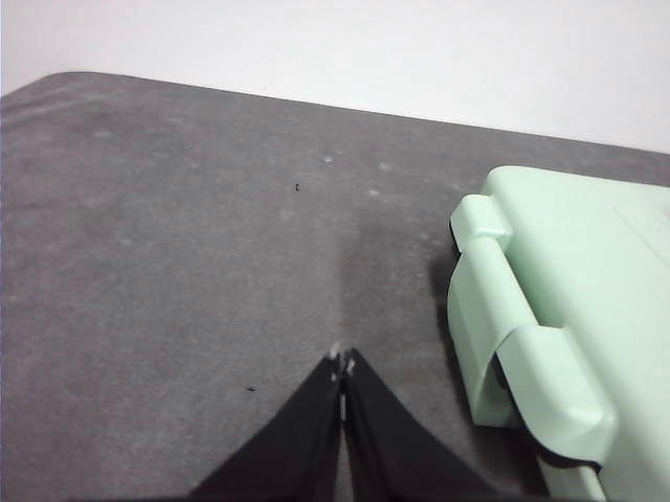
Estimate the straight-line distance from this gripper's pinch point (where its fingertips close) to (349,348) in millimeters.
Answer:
169

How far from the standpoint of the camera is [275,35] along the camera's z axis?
63.5cm

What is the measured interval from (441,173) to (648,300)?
0.339m

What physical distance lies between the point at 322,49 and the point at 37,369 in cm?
53.7

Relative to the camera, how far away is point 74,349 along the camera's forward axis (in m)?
0.260

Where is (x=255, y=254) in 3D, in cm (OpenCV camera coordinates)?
(-6.5, 0.2, 35.6)

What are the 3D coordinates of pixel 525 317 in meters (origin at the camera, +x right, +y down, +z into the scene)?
(0.083, 0.030, 0.217)

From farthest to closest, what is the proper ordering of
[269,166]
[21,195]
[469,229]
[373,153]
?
1. [373,153]
2. [269,166]
3. [21,195]
4. [469,229]

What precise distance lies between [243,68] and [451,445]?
579 mm

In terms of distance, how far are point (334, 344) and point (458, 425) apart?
0.276ft

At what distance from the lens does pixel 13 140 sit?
45.3cm

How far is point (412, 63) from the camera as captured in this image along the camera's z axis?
0.656m

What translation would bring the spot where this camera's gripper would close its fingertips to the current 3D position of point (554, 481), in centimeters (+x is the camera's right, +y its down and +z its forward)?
(8.8, 6.8, 7.8)

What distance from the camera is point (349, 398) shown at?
0.102 m

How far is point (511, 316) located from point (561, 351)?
29 millimetres

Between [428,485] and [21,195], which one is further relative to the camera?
[21,195]

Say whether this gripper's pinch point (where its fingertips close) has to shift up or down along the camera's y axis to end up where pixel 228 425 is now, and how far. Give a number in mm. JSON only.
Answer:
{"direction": "down", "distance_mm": 56}

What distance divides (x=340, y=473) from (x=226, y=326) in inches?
4.44

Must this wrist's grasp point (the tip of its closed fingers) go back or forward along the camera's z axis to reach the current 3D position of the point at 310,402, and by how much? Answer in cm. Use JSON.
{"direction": "back", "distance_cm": 3.1}

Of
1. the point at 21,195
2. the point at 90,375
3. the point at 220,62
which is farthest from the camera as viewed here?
the point at 220,62

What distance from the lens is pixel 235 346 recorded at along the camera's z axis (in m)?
0.278

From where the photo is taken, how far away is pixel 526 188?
0.308 meters

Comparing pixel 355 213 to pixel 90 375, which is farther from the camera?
pixel 355 213

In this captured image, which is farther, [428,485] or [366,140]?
[366,140]

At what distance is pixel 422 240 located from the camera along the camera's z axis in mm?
408

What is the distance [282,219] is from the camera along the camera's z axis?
40.4 centimetres

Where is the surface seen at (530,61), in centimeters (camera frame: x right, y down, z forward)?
(25.7, -26.1, 65.5)
